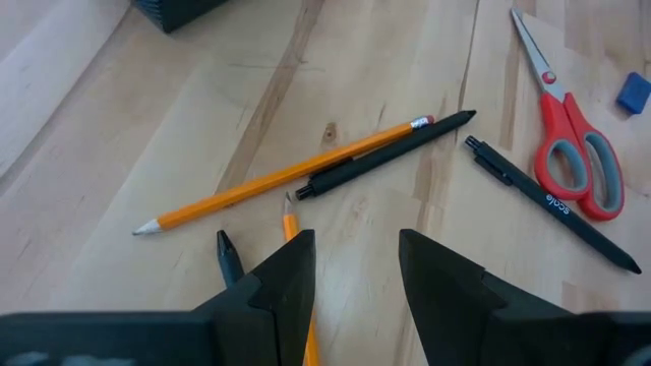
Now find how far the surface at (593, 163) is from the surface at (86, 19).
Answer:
approximately 35.7cm
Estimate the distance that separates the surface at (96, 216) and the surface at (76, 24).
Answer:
approximately 12.0cm
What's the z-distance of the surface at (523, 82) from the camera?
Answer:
approximately 26.2cm
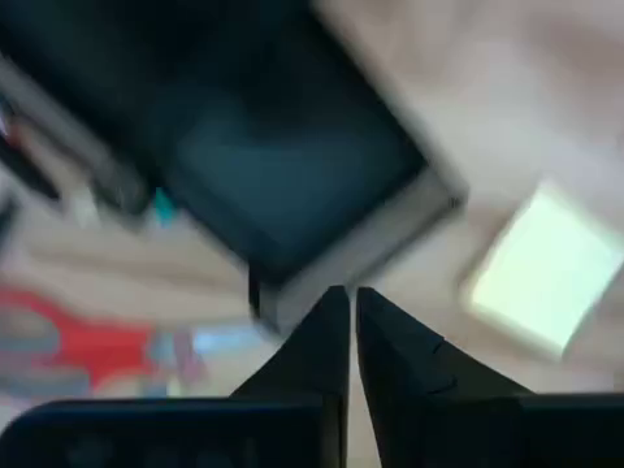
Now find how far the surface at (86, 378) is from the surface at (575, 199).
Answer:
approximately 29.2cm
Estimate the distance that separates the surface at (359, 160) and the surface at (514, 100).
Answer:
approximately 8.0cm
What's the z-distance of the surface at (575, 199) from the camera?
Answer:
approximately 23.1cm
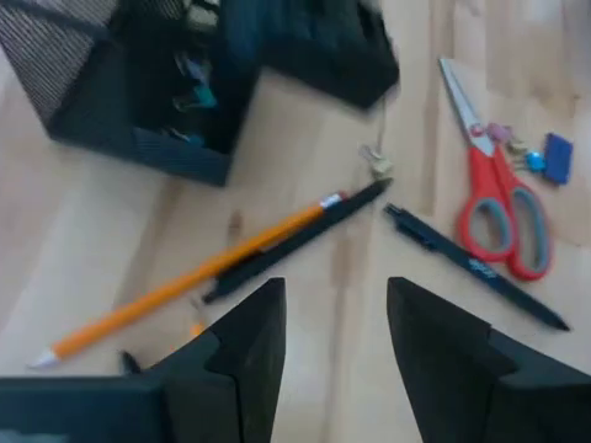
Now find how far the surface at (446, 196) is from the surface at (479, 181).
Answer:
approximately 2.6cm
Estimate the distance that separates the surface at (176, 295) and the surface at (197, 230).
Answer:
approximately 3.8cm
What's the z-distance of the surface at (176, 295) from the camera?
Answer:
approximately 20.8cm
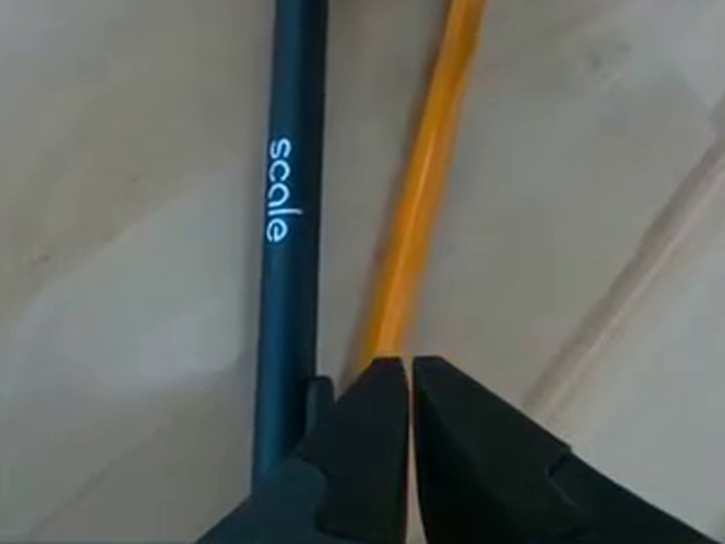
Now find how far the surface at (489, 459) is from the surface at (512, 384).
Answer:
approximately 8.1cm
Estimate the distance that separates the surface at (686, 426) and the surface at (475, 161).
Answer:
approximately 7.9cm
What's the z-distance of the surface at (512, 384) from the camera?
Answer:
approximately 15.3cm
